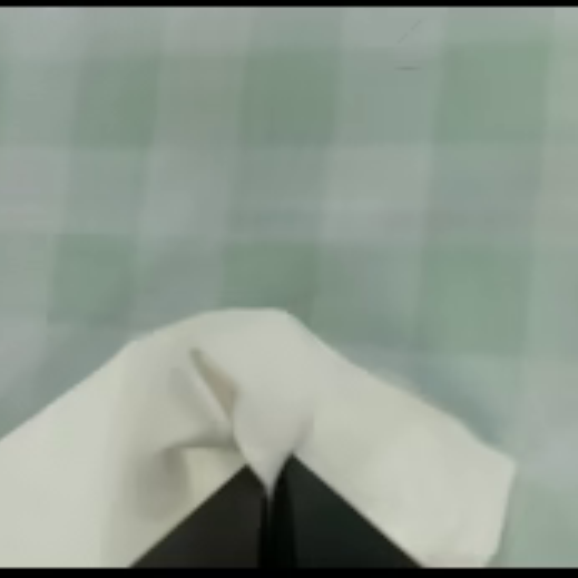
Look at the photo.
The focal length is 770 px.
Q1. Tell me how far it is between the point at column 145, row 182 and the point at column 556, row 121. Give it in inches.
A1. 6.1 inches

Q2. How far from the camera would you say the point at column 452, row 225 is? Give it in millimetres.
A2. 273 millimetres

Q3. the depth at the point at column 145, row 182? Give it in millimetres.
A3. 308 millimetres

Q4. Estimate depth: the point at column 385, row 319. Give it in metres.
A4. 0.276 metres

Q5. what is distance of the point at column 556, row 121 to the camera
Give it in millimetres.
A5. 267 millimetres

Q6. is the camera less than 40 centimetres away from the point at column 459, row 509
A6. yes

